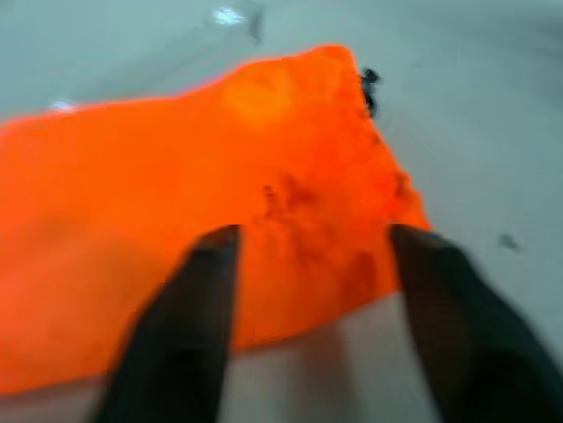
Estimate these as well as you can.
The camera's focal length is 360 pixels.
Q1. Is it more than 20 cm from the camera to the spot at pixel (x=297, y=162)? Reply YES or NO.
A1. NO

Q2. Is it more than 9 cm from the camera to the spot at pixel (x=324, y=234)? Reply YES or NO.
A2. YES

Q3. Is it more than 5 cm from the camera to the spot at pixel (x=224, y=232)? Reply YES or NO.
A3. YES

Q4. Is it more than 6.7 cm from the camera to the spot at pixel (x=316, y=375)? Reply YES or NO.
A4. YES

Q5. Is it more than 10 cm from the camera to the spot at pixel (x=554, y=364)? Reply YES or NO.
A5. NO

